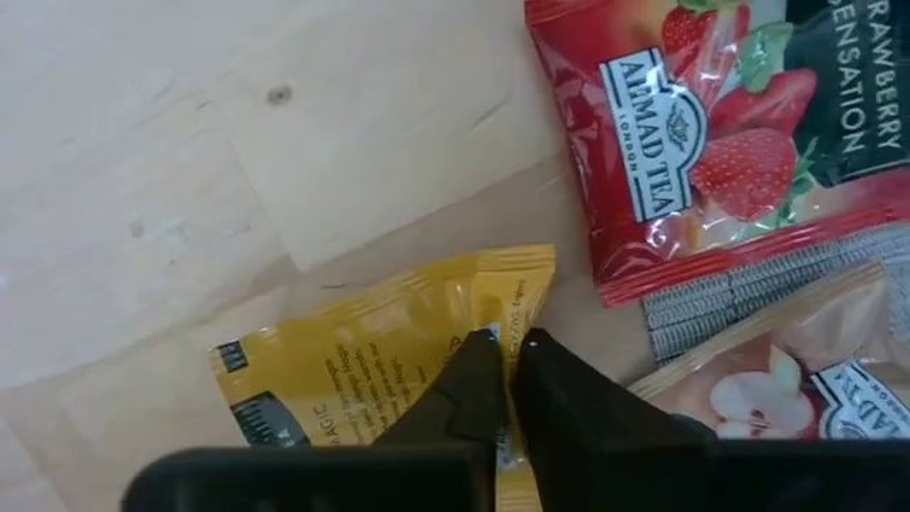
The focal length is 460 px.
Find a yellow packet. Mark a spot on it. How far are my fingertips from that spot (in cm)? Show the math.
Where the fingertips would meet: at (501, 341), depth ≈ 11.0 cm
Yellow packet: at (373, 367), depth ≈ 10.2 cm
Ahead = object depth - fingertip depth = 10.2 - 11.0 = -0.8 cm
Right of the fingertips ≈ -2.9 cm
Down from the fingertips ≈ 0.5 cm
Straight-line distance = √(ahead² + right² + down²) = √((-0.8)² + (-2.9)² + 0.5²) = 3.0 cm
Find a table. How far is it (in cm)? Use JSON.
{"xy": [171, 157], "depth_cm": 10.0}
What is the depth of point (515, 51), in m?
0.10
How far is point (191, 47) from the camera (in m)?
0.10
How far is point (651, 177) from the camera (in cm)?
9.3
